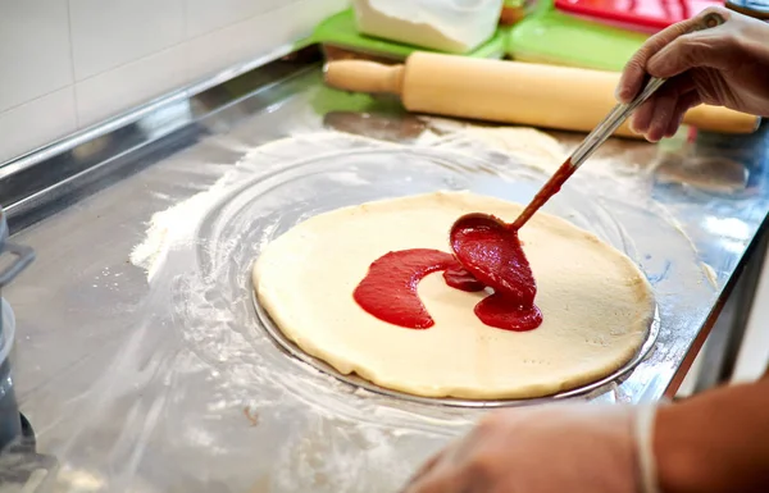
Based on the photo, the length of the pizza dough at (x=456, y=338) is estimated at 12.1 inches.
From the camera's viewpoint, the closer of the pizza dough at (x=456, y=338) and the wooden rolling pin at (x=510, y=91) is the pizza dough.
Judging from the image, the wooden rolling pin at (x=510, y=91) is about 17.0 inches long.
The physical width of the wooden rolling pin at (x=510, y=91) comes out to 2.3 inches.
